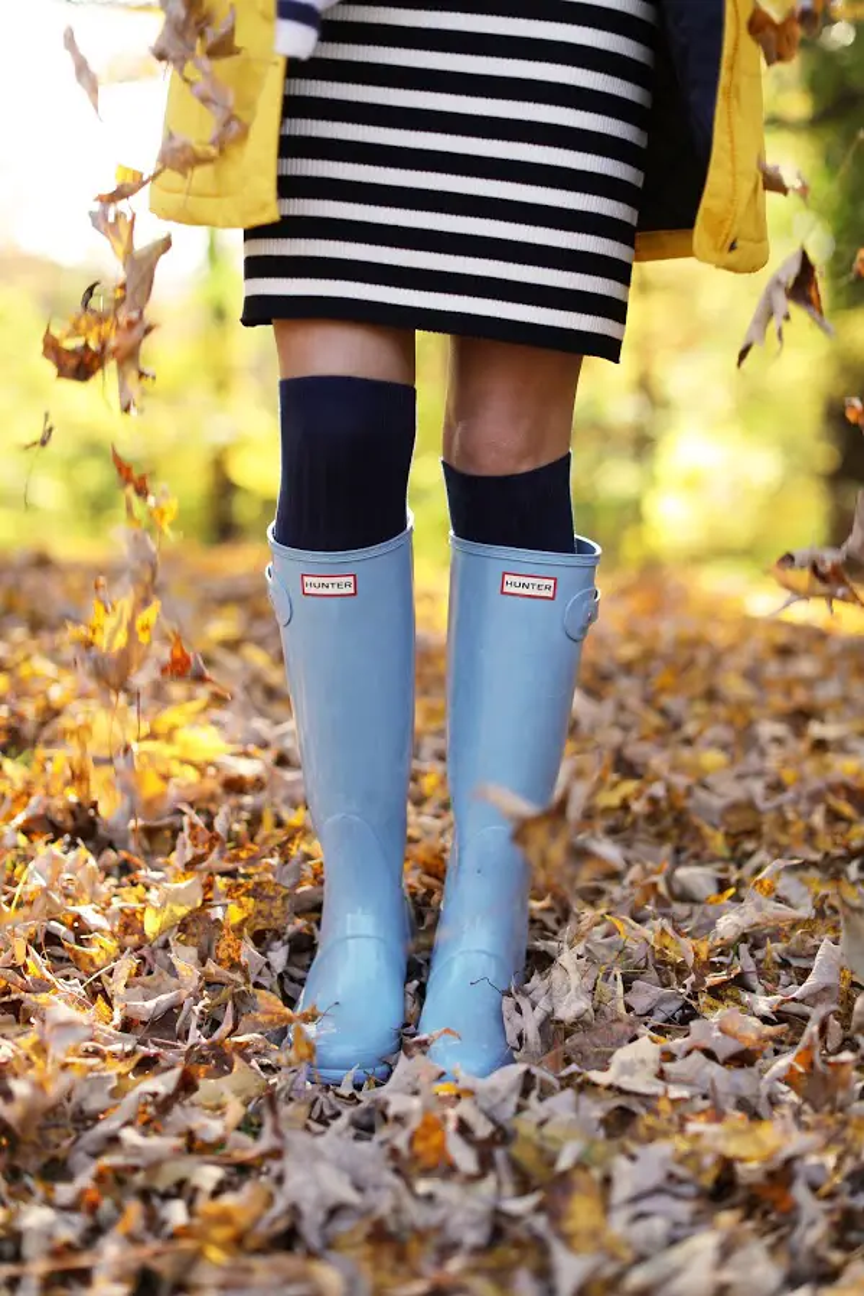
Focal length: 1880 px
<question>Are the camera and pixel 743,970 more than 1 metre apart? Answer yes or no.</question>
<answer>yes</answer>
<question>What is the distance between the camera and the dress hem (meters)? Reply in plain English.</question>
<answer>Maybe 1.29 metres.</answer>
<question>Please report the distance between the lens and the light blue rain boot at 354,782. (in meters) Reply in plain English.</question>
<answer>The depth is 1.40 metres.</answer>
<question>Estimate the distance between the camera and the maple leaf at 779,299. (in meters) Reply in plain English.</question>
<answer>Its depth is about 1.34 metres.</answer>
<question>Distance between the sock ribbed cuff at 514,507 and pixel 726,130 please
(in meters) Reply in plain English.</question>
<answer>Around 0.30 metres.</answer>
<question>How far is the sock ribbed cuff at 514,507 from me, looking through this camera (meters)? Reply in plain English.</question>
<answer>1.38 metres or so.</answer>
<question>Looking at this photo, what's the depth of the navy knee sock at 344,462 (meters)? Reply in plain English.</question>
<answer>1.33 metres.</answer>
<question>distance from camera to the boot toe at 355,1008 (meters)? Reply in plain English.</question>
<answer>1.35 metres from the camera.</answer>
